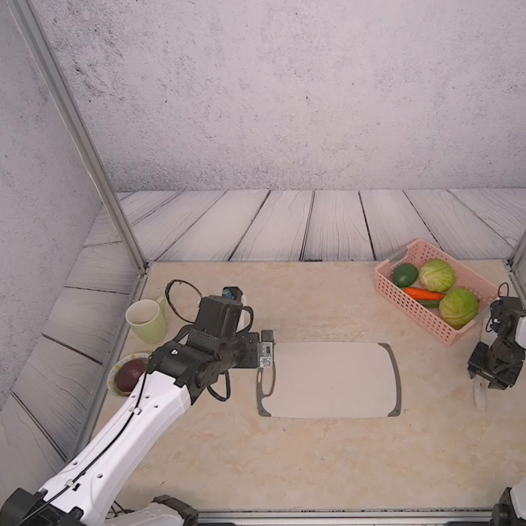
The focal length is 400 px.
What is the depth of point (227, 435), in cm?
89.2
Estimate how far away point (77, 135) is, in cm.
92.4
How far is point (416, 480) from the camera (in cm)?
82.5
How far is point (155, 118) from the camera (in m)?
0.932
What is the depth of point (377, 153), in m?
0.997
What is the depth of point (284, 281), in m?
1.199
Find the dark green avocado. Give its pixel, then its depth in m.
(404, 275), 1.150 m
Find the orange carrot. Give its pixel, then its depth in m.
(420, 294), 1.116 m
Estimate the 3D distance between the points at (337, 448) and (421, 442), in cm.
18.6
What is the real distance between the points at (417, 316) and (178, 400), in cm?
72.3
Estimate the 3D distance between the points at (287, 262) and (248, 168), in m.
0.333
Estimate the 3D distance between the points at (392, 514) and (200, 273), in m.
0.830
